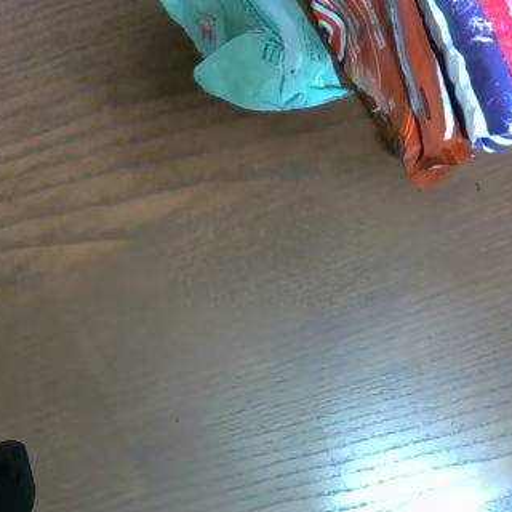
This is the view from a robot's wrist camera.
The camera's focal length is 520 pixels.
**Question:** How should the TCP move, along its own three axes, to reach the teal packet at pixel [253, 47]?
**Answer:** 0.8 centimeters to the left, 6.8 centimeters up, 16.9 centimeters forward

